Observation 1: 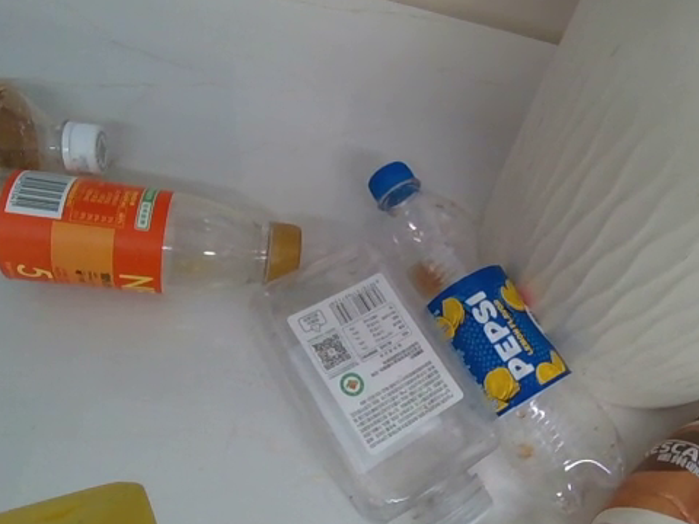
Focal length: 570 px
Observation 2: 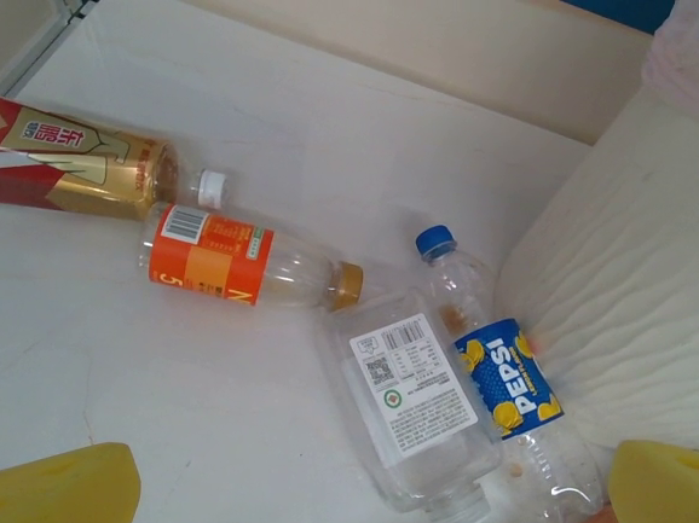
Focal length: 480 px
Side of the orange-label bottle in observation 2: left.
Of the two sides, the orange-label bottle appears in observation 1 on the left.
